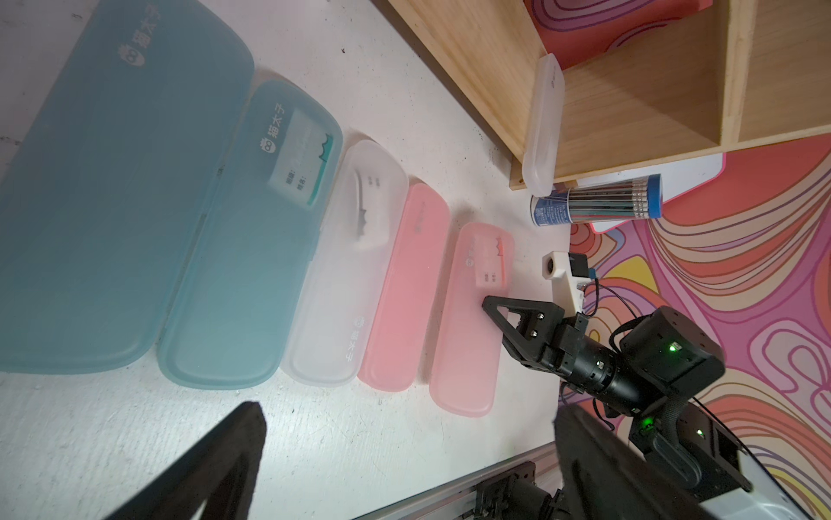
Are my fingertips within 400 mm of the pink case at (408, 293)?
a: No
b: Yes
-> b
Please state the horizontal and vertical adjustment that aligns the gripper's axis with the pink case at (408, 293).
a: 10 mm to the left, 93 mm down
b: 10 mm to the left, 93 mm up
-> a
